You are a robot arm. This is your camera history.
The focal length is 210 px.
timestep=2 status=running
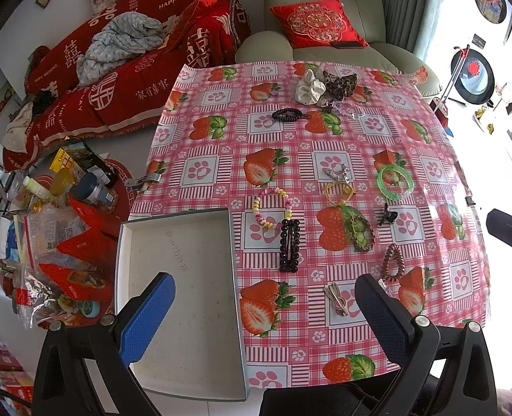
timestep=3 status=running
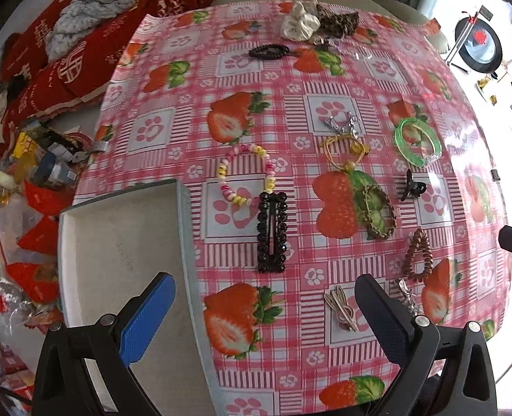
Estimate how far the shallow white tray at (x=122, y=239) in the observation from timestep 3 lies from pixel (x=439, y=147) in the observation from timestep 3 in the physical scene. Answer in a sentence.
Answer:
The distance of pixel (x=439, y=147) in the observation from timestep 3 from the shallow white tray at (x=122, y=239) in the observation from timestep 3 is about 43.8 centimeters.
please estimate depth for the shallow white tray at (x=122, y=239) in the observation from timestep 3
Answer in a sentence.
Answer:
Seen from the camera, the shallow white tray at (x=122, y=239) in the observation from timestep 3 lies at a depth of 22.4 centimeters.
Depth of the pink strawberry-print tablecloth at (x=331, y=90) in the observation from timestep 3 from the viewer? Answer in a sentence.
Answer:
The z-distance from the camera to the pink strawberry-print tablecloth at (x=331, y=90) in the observation from timestep 3 is 26.0 centimeters.
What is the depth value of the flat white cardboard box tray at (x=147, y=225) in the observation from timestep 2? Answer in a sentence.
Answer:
In camera coordinates, the flat white cardboard box tray at (x=147, y=225) in the observation from timestep 2 has a depth of 34.7 centimeters.
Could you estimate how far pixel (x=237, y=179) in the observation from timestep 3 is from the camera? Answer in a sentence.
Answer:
The depth of pixel (x=237, y=179) in the observation from timestep 3 is 23.5 centimeters.
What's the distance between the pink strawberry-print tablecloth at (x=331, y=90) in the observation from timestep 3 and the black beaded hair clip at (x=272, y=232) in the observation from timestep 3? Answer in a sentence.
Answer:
The pink strawberry-print tablecloth at (x=331, y=90) in the observation from timestep 3 and the black beaded hair clip at (x=272, y=232) in the observation from timestep 3 sit about 22.0 centimeters from each other.
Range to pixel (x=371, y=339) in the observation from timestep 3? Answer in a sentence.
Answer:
The range from the camera to pixel (x=371, y=339) in the observation from timestep 3 is 18.0 centimeters.
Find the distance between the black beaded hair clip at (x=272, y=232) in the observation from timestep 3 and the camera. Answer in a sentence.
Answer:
From the look of it, the black beaded hair clip at (x=272, y=232) in the observation from timestep 3 is 20.5 centimeters from the camera.
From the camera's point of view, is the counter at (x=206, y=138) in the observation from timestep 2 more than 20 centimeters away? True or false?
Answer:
true
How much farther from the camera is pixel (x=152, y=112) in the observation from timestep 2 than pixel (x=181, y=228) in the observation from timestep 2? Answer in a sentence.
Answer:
Along the optical axis, pixel (x=152, y=112) in the observation from timestep 2 lies beyond pixel (x=181, y=228) in the observation from timestep 2 by 76.7 centimeters.
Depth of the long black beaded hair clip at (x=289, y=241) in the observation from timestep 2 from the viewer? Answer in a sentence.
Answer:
The long black beaded hair clip at (x=289, y=241) in the observation from timestep 2 lies at roughly 31.3 centimeters from the camera.
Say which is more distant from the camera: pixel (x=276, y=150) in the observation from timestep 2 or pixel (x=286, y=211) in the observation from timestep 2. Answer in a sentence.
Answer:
In terms of distance to the camera, between pixel (x=276, y=150) in the observation from timestep 2 and pixel (x=286, y=211) in the observation from timestep 2 the larger belongs to pixel (x=276, y=150) in the observation from timestep 2.
